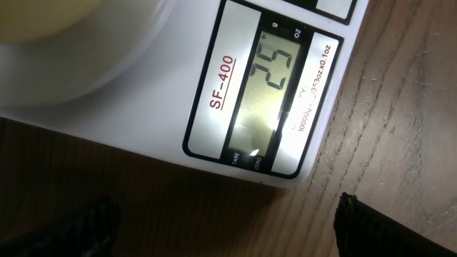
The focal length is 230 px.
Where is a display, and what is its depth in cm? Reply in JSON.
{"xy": [276, 53], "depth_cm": 10.0}
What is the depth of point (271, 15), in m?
0.10
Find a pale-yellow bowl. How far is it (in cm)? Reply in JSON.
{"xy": [33, 18], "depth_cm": 7.7}
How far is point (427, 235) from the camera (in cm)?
13.3
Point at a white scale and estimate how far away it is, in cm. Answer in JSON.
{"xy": [216, 107], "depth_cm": 9.9}
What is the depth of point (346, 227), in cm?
9.3
